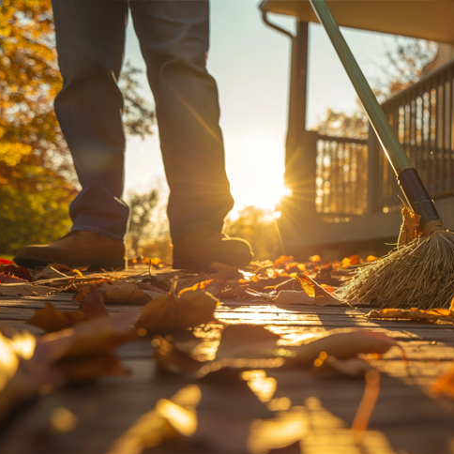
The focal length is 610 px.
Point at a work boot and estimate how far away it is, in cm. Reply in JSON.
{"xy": [76, 252], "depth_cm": 138.4}
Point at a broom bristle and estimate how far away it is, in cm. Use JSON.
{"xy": [423, 274], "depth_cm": 92.2}
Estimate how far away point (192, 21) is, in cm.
142.4
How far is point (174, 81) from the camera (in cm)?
140.7
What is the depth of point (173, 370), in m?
0.44
